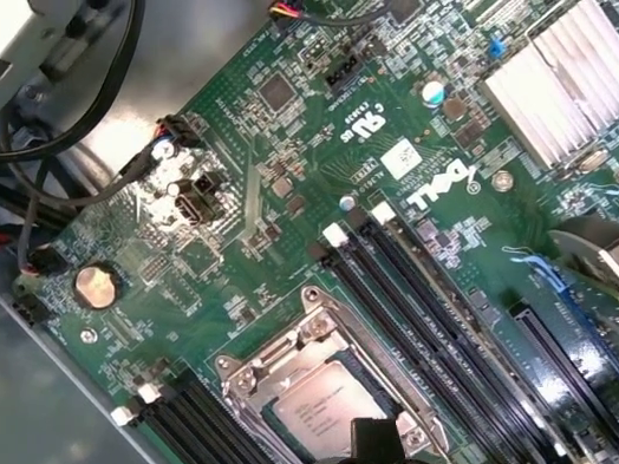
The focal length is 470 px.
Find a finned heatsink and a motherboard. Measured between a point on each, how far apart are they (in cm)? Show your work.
Finned heatsink: pixel (577, 77), depth ≈ 16.6 cm
Motherboard: pixel (431, 217), depth ≈ 19.6 cm
Offset across the image ≈ 6.6 cm
Depth offset = 19.6 − 16.6 = 3.0 cm
Straight-line distance = √(offset across the image² + depth offset²) = √(6.6² + 3.0²) = 7.2 cm
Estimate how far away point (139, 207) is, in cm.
21.1
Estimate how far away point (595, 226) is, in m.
0.140
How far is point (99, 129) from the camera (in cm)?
21.7
